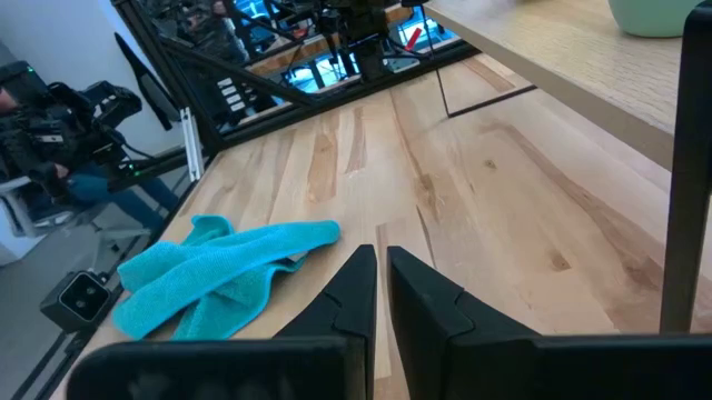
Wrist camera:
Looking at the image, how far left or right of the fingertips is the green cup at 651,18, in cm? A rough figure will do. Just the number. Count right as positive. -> +10
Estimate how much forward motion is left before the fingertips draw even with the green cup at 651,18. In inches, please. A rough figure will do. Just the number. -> 2
